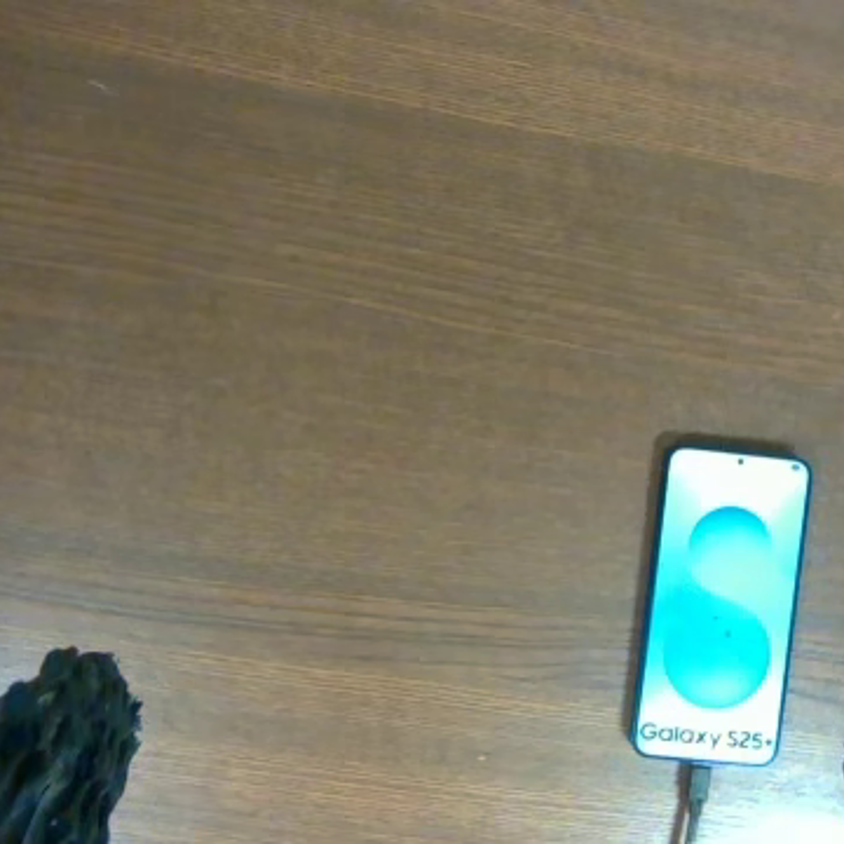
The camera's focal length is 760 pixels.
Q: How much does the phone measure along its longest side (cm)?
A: 16
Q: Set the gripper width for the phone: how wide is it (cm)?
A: 7
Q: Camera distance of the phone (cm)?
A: 38
